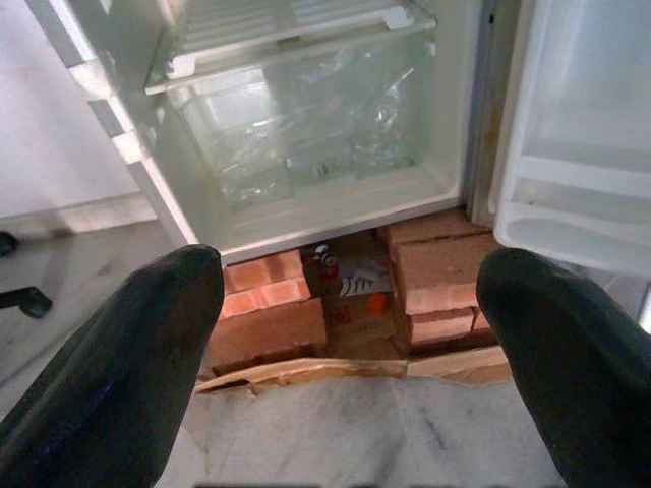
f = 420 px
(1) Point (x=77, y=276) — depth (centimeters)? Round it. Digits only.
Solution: 96
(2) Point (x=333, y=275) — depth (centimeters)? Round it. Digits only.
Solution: 84
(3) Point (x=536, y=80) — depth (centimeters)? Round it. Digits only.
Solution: 37
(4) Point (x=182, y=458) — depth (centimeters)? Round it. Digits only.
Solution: 65
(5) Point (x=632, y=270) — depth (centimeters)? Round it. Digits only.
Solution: 42
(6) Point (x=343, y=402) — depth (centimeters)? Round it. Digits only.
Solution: 67
